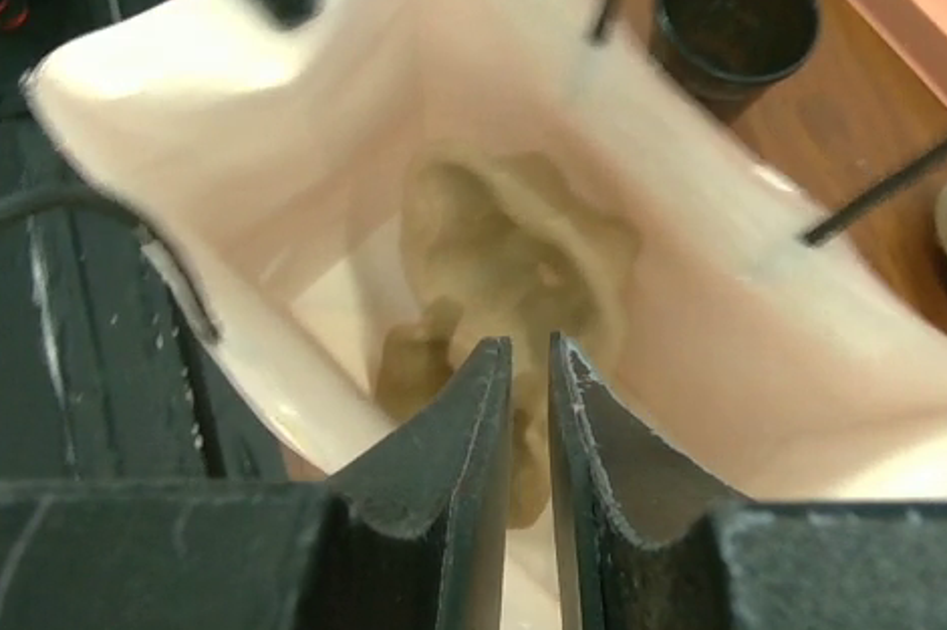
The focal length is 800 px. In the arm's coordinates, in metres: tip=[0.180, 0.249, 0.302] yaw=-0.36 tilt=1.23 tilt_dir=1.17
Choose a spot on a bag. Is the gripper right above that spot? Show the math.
Bag: at (264, 143)
Going straight down, the gripper lands at: (472, 471)
Offset right in the image ≈ -0.072 m
Offset up in the image ≈ 0.078 m
Image right, in the arm's axes = (cos(yaw), sin(yaw)) = (cos(-0.36), sin(-0.36)) = (0.936, -0.352)
Image up, in the arm's axes = (-sin(yaw), cos(yaw)) = (0.352, 0.936)
Move = offset right × image right + offset up × image up = -0.072 × (0.936, -0.352) + 0.078 × (0.352, 0.936) = (-0.040, 0.098) m
New position = tip + move = (0.180, 0.249) + (-0.040, 0.098) = (0.140, 0.347) m
Length of the move = √((-0.040)² + 0.098²) = 0.106 m
Lined up (within 0.02 m)? 0.106 ≥ 0.02, so no
